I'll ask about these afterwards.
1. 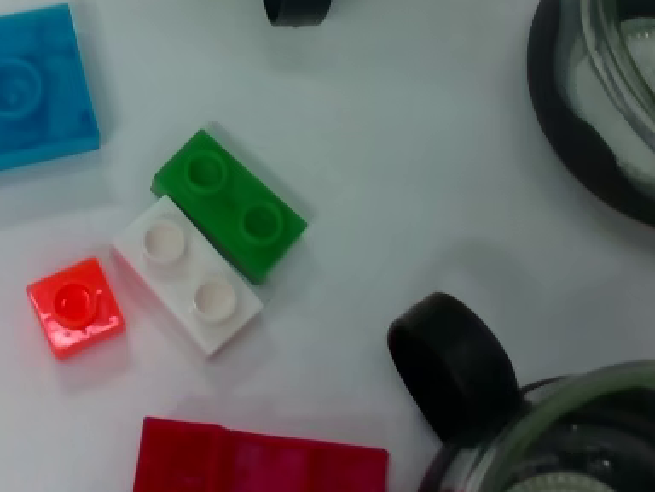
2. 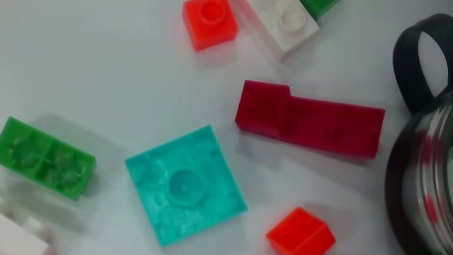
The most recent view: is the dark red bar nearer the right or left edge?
right
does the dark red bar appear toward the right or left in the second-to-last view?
left
